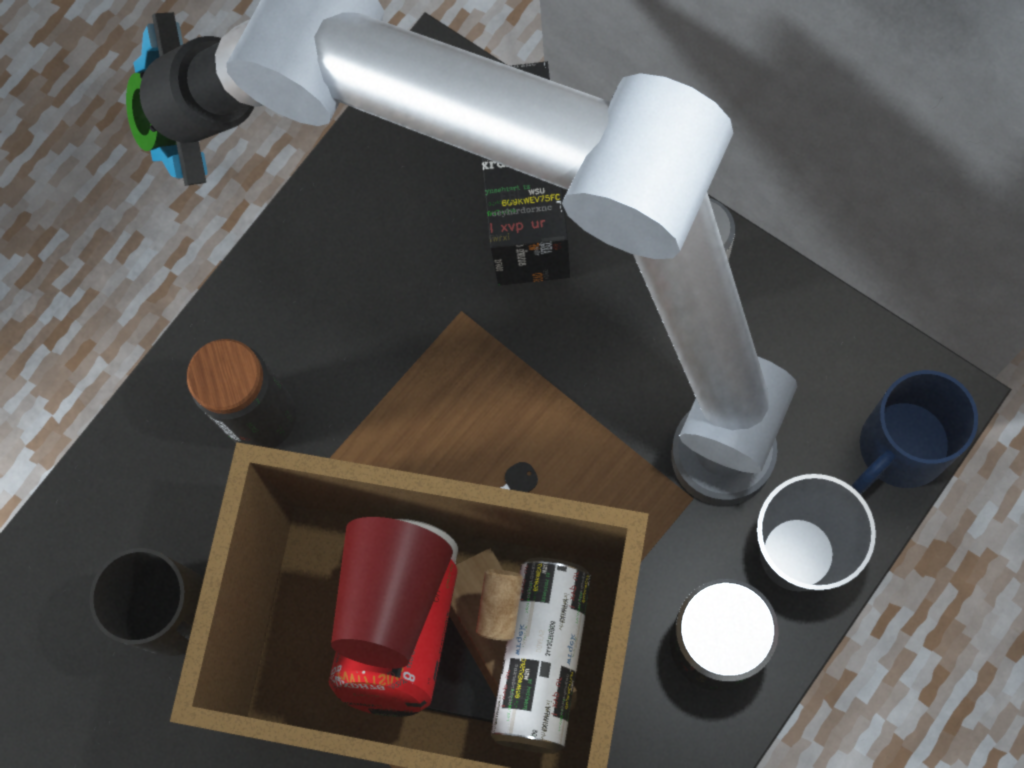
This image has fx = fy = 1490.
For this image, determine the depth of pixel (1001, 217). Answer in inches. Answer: I'd estimate 54.3in.
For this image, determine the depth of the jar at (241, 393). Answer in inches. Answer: I'd estimate 44.2in.
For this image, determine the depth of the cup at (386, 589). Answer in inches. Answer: I'd estimate 40.0in.
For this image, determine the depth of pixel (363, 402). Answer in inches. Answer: I'd estimate 49.5in.
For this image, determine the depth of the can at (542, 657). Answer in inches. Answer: I'd estimate 41.9in.
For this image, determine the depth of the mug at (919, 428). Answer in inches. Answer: I'd estimate 48.0in.
